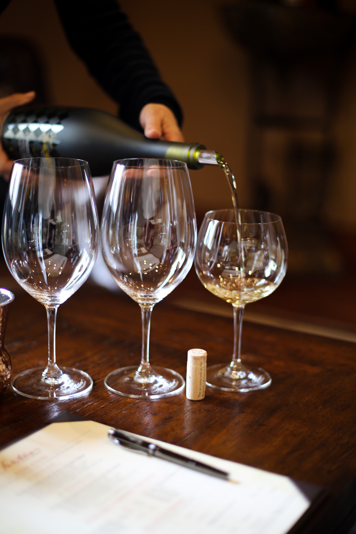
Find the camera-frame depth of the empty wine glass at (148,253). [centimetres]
81.3 centimetres

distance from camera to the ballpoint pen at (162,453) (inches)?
28.0 inches

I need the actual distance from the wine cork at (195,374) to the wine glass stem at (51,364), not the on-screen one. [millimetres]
144 millimetres

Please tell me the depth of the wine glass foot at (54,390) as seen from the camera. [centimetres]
82.7 centimetres

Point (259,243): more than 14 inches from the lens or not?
yep

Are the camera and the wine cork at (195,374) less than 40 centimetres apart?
nope

